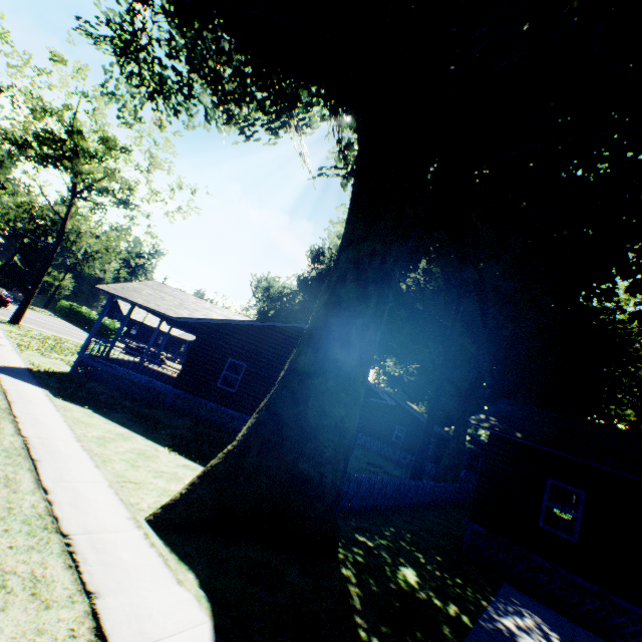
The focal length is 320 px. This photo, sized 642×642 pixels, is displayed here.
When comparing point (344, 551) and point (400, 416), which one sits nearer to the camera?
point (344, 551)

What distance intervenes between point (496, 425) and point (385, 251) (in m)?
7.98

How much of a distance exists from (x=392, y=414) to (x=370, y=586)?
29.4 m

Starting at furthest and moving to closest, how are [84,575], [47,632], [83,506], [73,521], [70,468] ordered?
[70,468], [83,506], [73,521], [84,575], [47,632]

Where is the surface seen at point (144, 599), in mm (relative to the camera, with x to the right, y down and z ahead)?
(-2294, 3628, 4184)

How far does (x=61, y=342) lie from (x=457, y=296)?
29.9 meters

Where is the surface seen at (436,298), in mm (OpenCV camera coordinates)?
(8161, -1590, 22609)

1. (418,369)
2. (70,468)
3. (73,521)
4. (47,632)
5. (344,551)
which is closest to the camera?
(47,632)

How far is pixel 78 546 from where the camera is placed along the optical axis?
4.66m

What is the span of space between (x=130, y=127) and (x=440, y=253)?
2315 centimetres

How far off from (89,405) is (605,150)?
72.2 feet

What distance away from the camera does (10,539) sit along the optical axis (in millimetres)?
4309

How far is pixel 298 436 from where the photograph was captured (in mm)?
7695

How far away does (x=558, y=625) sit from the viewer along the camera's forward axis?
28.1 feet

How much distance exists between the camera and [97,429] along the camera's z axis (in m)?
9.85

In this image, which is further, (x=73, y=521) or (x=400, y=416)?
(x=400, y=416)

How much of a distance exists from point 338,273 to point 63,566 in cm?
775

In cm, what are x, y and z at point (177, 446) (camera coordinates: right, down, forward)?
(-490, 429, 1094)

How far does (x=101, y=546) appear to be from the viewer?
484 cm

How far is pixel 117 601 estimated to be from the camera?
13.1 feet

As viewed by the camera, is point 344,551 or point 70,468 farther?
point 344,551

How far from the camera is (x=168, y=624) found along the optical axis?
3943 millimetres

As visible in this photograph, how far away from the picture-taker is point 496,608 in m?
8.16
